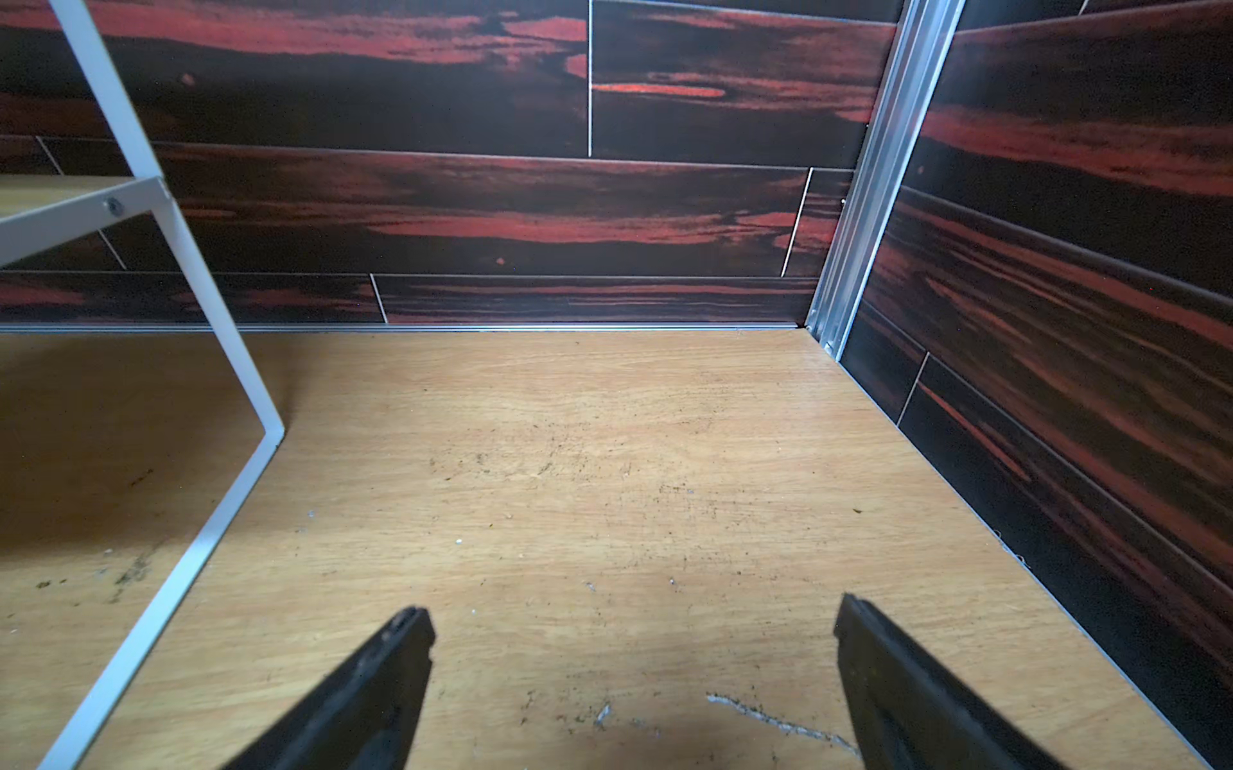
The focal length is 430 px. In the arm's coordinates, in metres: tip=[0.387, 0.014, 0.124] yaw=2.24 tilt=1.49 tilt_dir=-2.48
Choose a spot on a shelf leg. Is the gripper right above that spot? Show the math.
Shelf leg: at (206, 541)
Where the gripper would land: below the image
Offset right in the image ≈ -0.224 m
Offset up in the image ≈ 0.102 m
Image right, in the arm's axes = (cos(yaw), sin(yaw)) = (cos(2.24), sin(2.24)) = (-0.620, 0.784)
Image up, in the arm's axes = (-sin(yaw), cos(yaw)) = (-0.784, -0.620)
Move = offset right · image right + offset up · image up = -0.224 · (-0.620, 0.784) + 0.102 · (-0.784, -0.620) = (0.059, -0.239) m
New position = tip + move = (0.387, 0.014) + (0.059, -0.239) = (0.446, -0.225) m
Distance to move = √(0.059² + (-0.239)²) = 0.246 m
Lined up (within 0.02 m)? 0.246 ≥ 0.02, so no
